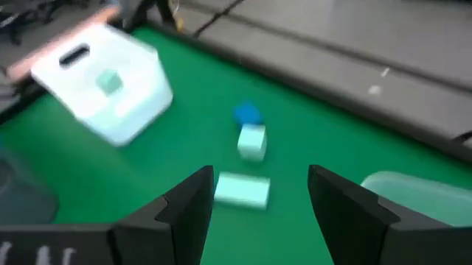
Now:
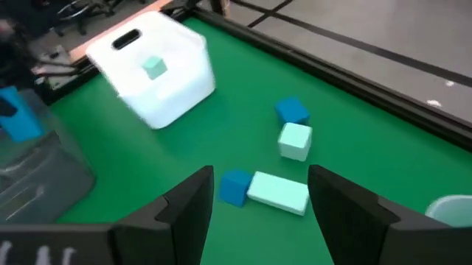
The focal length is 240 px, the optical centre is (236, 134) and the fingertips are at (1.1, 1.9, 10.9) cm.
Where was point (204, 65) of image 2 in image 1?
[160, 77]
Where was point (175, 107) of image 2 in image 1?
[135, 121]
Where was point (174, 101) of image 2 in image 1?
[134, 116]
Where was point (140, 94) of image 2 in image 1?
[98, 113]
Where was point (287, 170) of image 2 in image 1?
[248, 169]
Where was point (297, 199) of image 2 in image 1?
[259, 196]
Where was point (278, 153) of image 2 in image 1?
[239, 155]
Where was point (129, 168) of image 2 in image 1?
[94, 189]
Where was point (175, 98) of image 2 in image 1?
[135, 112]
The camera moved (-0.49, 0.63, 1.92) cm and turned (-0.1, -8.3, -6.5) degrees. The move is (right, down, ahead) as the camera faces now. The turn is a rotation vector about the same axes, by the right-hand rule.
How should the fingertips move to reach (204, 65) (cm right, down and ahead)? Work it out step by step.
Same point in image 1: (160, 77)
Lens distortion: small
Corrected for the turn = (160, 77) rotated by (0.1, 8.3, 6.5) degrees = (203, 72)
Shift in y = 72 - 65 = 7 px, too small to triangulate
Depth ≈ 33.2 cm
Right of the camera = (x - centre x) * depth / focal length = (204 - 236) * 33.2 / 240 = -4.4 cm
Down from the camera = (y - centre y) * depth / focal length = (65 - 134) * 33.2 / 240 = -9.5 cm
From the fingertips = (right, down, depth) - fingertips = (-4.4, -9.5, 33.2) - (1.1, 1.9, 10.9) = (-5.5, -11.4, 22.3) cm
Is that point where the fingertips would close? no
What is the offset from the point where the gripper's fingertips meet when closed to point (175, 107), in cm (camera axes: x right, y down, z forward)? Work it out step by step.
Same point in image 1: (135, 121)
Lens distortion: small
Corrected for the turn = (135, 121) rotated by (0.1, 8.3, 6.5) degrees = (176, 112)
Shift in y = 112 - 107 = 5 px, too small to triangulate
Depth ≈ 33.9 cm
Right of the camera = (x - centre x) * depth / focal length = (175 - 236) * 33.9 / 240 = -8.6 cm
Down from the camera = (y - centre y) * depth / focal length = (107 - 134) * 33.9 / 240 = -3.8 cm
From the fingertips = (right, down, depth) - fingertips = (-8.6, -3.8, 33.9) - (1.1, 1.9, 10.9) = (-9.7, -5.7, 23.0) cm
Is that point where the fingertips would close? no
